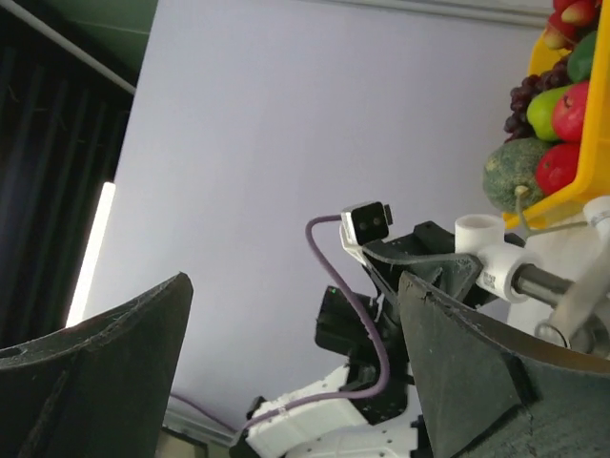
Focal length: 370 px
What depth would a depth sensor at the camera report for the white plastic fitting near x=479, y=233? approx. 0.268m
Tell me whether the white plastic fitting near x=479, y=233 is left or right of the end effector. right
